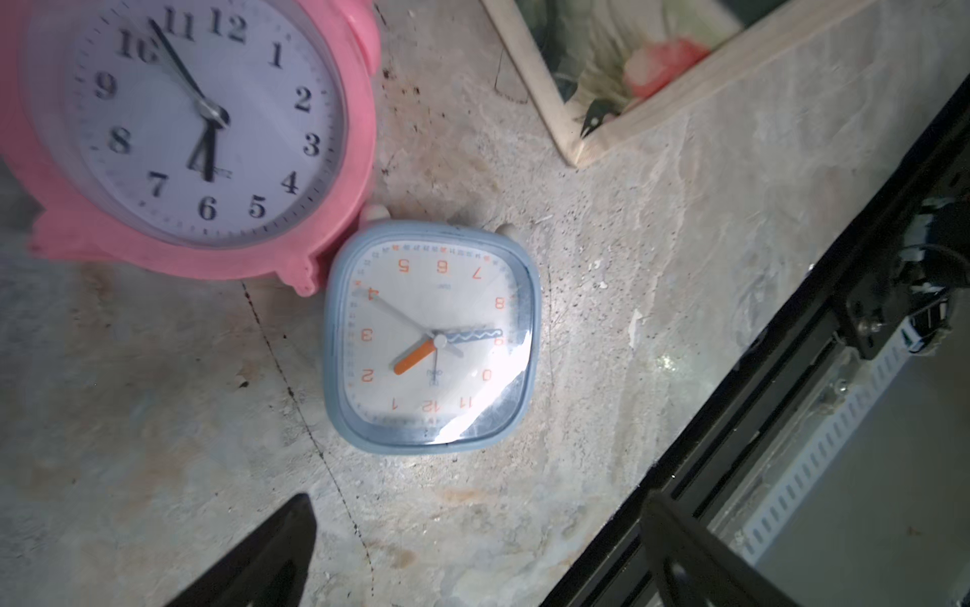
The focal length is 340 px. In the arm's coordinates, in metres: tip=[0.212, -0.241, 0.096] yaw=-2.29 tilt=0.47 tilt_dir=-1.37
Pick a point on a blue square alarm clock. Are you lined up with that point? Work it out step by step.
Blue square alarm clock: at (433, 337)
Going straight down, the gripper lands at: (440, 418)
Error right in the image ≈ -0.003 m
Error up in the image ≈ 0.035 m
Image right, in the arm's axes = (cos(yaw), sin(yaw)) = (cos(-2.29), sin(-2.29)) = (-0.659, -0.752)
Image up, in the arm's axes = (-sin(yaw), cos(yaw)) = (0.752, -0.659)
Move = error right × image right + error up × image up = -0.003 × (-0.659, -0.752) + 0.035 × (0.752, -0.659) = (0.028, -0.021) m
Target = tip + move = (0.212, -0.241) + (0.028, -0.021) = (0.240, -0.262) m
Length of the move = √(0.028² + (-0.021)²) = 0.035 m
Lined up (within 0.02 m)? 0.035 ≥ 0.02, so no
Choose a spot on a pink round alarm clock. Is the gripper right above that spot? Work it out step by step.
Pink round alarm clock: at (194, 125)
Going straight down, the gripper lands at: (440, 418)
Error right in the image ≈ -0.086 m
Error up in the image ≈ 0.108 m
Image right, in the arm's axes = (cos(yaw), sin(yaw)) = (cos(-2.29), sin(-2.29)) = (-0.659, -0.752)
Image up, in the arm's axes = (-sin(yaw), cos(yaw)) = (0.752, -0.659)
Move = error right × image right + error up × image up = -0.086 × (-0.659, -0.752) + 0.108 × (0.752, -0.659) = (0.138, -0.007) m
Target = tip + move = (0.212, -0.241) + (0.138, -0.007) = (0.350, -0.248) m
Length of the move = √(0.138² + (-0.007)²) = 0.138 m
Lined up (within 0.02 m)? 0.138 ≥ 0.02, so no
